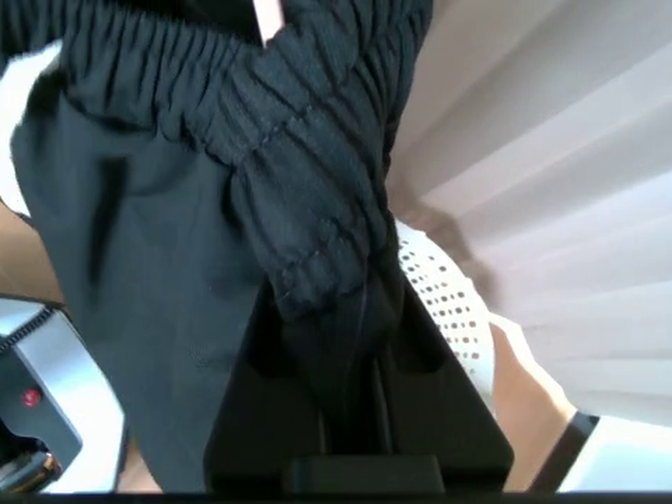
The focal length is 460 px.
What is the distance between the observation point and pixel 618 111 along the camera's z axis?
0.711 metres

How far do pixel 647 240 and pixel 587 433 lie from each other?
1.938ft

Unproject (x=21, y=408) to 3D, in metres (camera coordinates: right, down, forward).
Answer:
(-0.581, 0.289, 0.778)

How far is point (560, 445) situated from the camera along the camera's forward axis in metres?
1.239

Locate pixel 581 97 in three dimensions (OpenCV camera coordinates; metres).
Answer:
(0.376, -0.238, 0.728)

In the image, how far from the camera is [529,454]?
1.280m

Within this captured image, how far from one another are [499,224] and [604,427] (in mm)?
567

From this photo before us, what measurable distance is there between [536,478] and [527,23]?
111.9cm

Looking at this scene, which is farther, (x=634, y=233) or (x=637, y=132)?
(x=634, y=233)

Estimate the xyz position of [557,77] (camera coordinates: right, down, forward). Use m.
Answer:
(0.339, -0.268, 0.725)

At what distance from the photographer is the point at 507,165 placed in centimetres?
94.7

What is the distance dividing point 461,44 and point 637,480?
0.948 meters

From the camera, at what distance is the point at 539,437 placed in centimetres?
130.2

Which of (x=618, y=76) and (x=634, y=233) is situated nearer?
(x=618, y=76)

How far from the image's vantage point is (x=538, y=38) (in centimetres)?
69.2

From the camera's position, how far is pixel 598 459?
1091 mm

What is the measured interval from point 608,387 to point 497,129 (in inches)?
33.85

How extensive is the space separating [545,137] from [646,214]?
22.4 centimetres

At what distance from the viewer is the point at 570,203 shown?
92.6 centimetres

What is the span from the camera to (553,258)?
3.572ft

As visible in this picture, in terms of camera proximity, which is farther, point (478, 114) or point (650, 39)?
point (478, 114)
